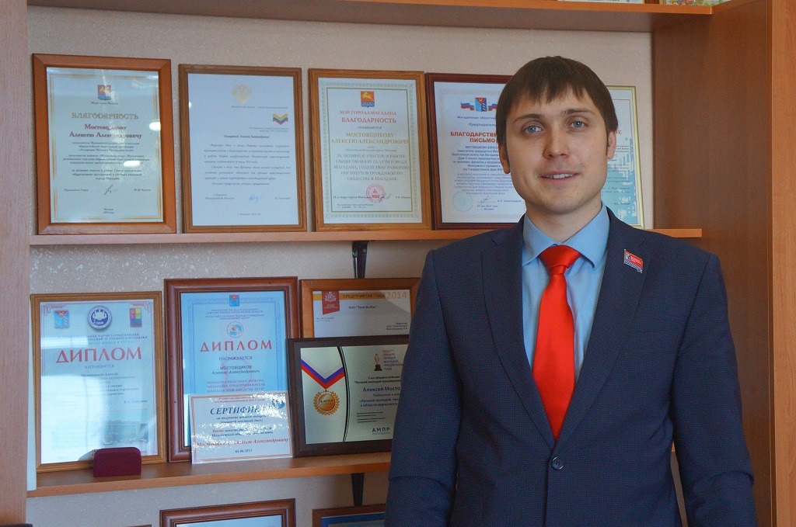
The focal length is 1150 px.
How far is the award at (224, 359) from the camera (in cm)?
221.6
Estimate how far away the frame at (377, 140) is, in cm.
228.7
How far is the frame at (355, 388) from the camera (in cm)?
226.0
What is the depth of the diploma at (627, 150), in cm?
240.9
